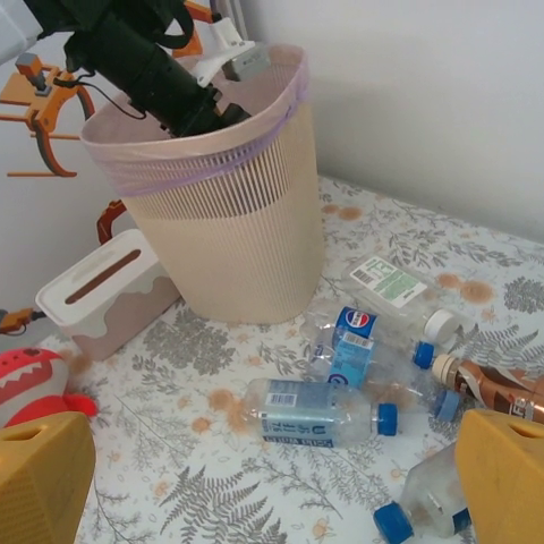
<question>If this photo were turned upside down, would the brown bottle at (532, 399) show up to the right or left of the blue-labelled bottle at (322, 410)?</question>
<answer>left</answer>
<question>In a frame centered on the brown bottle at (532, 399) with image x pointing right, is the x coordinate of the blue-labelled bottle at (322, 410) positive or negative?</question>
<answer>negative</answer>
